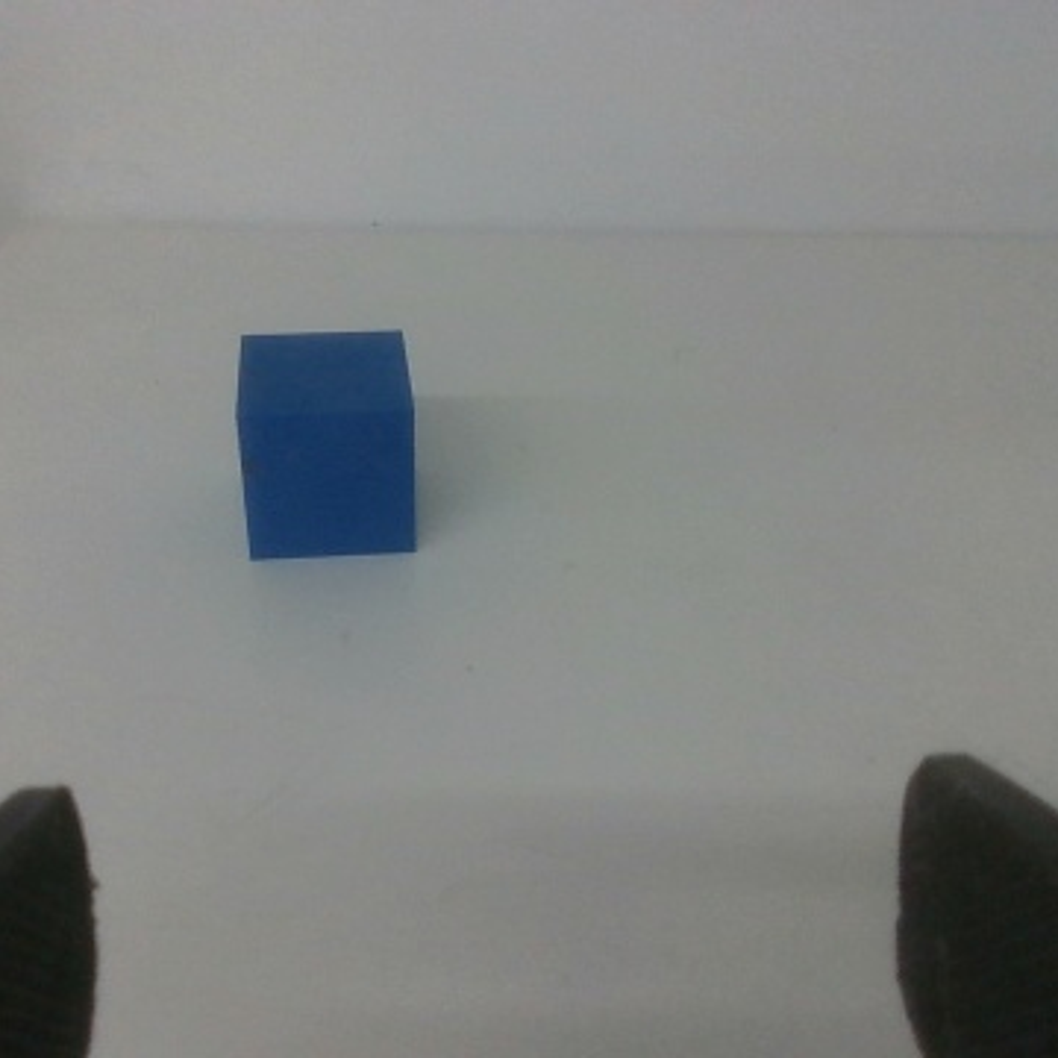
<question>Length of the blue cube, in mm? Roughly is fine. Number only.</question>
<answer>68</answer>
<question>Would the blue cube go between two walls 30 millimeters apart? (yes/no)</question>
<answer>no</answer>
